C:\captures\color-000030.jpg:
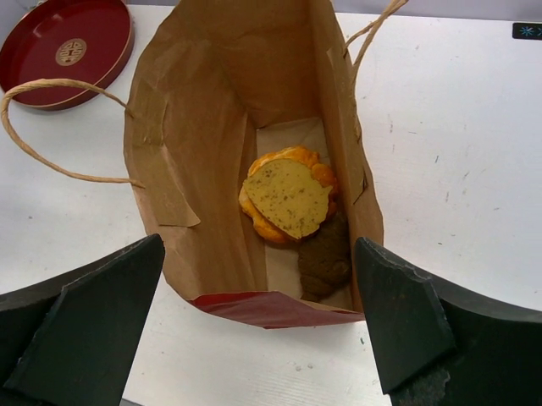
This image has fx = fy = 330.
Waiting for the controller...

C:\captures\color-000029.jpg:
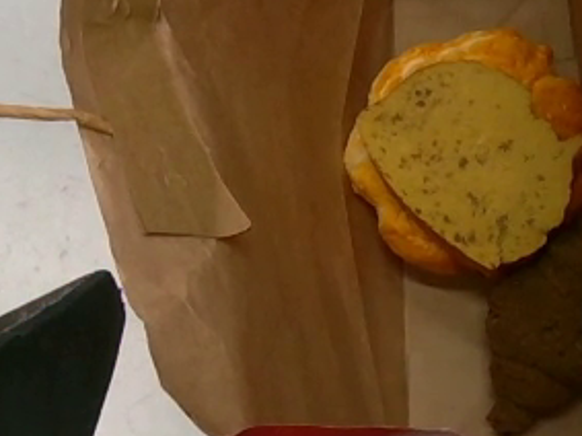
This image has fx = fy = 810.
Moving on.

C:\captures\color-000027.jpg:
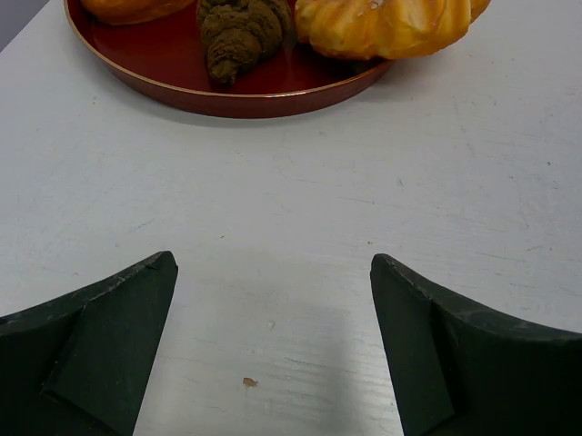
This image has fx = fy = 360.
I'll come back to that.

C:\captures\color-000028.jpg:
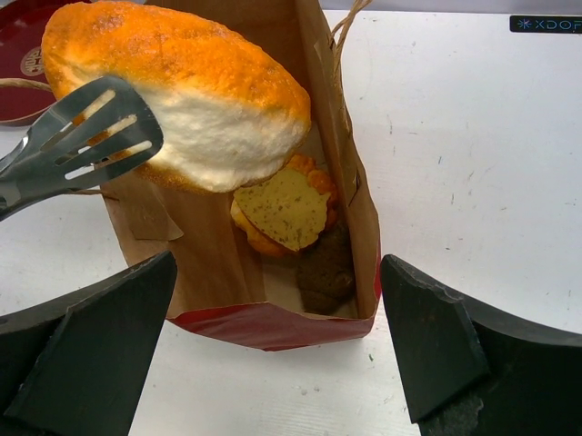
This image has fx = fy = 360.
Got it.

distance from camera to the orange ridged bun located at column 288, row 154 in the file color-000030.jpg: 0.478 meters
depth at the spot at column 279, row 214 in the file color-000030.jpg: 0.428 meters
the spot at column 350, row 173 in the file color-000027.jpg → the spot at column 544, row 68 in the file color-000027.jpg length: 0.216 meters
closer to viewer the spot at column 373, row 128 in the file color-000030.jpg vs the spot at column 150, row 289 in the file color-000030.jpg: the spot at column 150, row 289 in the file color-000030.jpg
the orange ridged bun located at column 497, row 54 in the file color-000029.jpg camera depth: 0.442 meters
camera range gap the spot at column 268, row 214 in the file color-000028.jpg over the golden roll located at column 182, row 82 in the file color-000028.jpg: 0.262 meters
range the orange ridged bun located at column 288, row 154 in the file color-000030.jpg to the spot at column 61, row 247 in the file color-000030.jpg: 0.404 meters
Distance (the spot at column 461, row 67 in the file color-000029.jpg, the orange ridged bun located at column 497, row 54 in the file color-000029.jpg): 0.033 meters
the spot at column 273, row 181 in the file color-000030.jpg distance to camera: 0.444 meters
